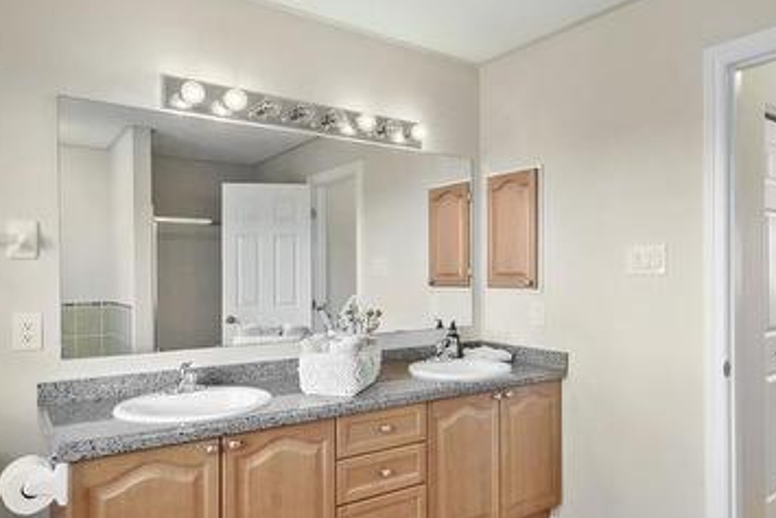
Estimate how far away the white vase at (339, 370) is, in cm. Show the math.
Edge pixels: (297, 366), (381, 366)
Real size ≈ 31.9 cm
Size in pixels = 381 − 297 = 84 px
Focal length ≈ 550 px
Distance = focal length × real size / size in pixels = 550 × 31.9 / 84 = 208.9 cm
